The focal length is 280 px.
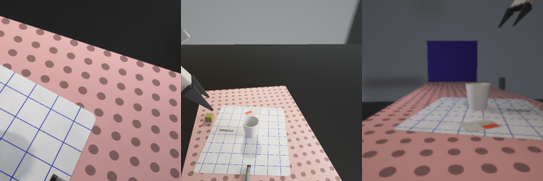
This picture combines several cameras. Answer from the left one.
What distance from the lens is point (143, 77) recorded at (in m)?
0.675

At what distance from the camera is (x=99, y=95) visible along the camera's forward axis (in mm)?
606

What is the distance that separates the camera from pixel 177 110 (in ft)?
2.145

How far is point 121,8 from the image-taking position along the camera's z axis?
216.6cm

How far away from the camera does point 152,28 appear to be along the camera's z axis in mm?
2144

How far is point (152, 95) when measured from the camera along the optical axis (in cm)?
65.5

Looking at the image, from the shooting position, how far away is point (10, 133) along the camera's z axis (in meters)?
0.492

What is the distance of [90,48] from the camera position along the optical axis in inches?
26.45
